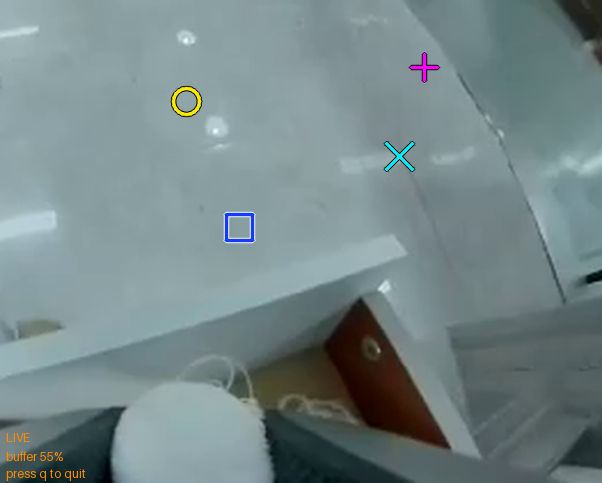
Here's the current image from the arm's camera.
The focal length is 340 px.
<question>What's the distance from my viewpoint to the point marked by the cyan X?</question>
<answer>~1046 millimetres</answer>
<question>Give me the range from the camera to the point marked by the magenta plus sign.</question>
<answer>~899 millimetres</answer>
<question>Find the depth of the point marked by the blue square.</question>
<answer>~772 millimetres</answer>
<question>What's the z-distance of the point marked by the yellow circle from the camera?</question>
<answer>~819 millimetres</answer>
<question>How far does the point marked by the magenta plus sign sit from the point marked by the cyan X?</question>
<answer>~263 millimetres</answer>
